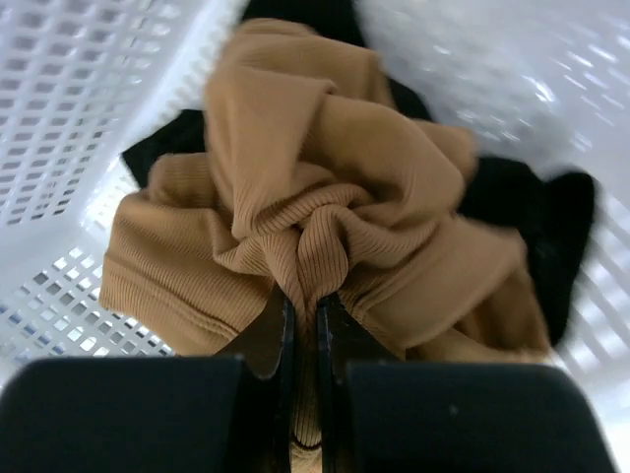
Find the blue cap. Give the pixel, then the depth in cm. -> There isn't a blue cap in this view.
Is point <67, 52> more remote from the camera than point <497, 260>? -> yes
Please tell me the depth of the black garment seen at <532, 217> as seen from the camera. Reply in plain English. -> Approximately 18.2 cm.
